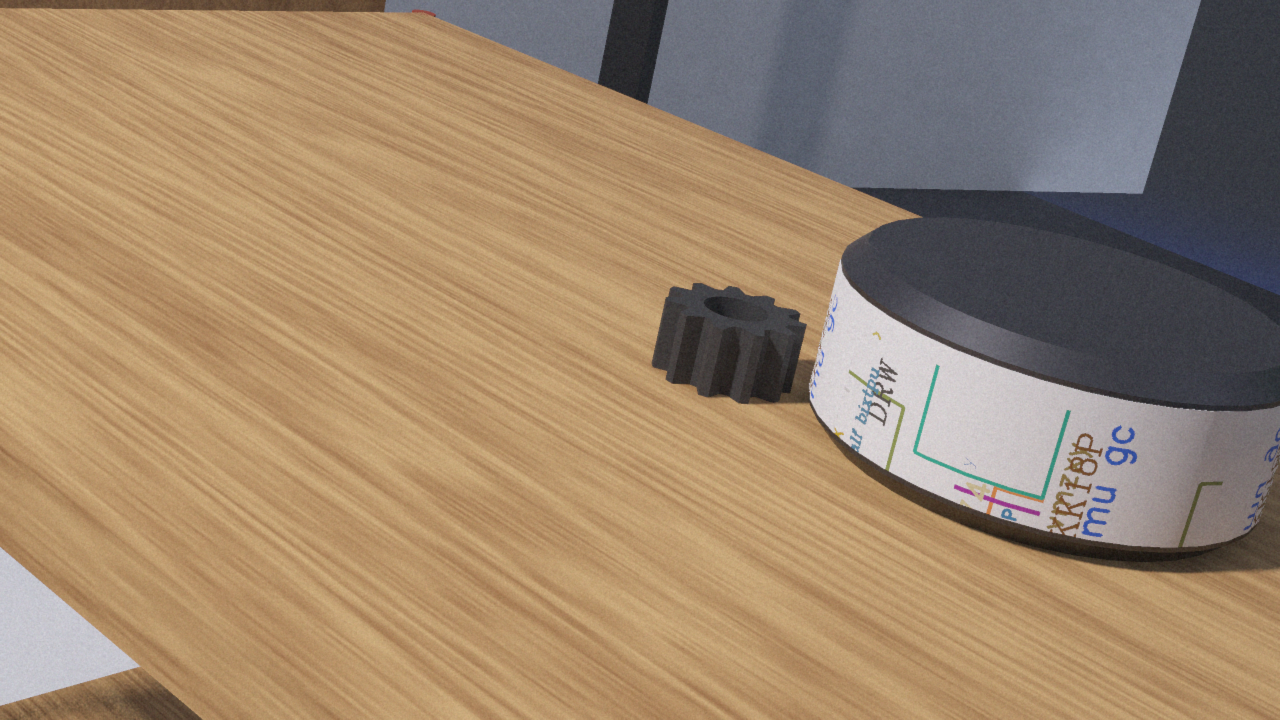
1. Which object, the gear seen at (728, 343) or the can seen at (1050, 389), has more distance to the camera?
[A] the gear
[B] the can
[A]
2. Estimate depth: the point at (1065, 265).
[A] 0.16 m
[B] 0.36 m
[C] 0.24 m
[B]
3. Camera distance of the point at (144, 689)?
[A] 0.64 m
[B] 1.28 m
[A]
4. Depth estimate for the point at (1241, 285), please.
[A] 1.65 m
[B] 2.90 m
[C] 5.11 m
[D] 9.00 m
[C]
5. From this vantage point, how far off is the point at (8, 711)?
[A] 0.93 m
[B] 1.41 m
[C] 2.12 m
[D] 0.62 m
[D]
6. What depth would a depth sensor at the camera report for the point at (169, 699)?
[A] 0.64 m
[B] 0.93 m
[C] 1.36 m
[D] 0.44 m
[A]
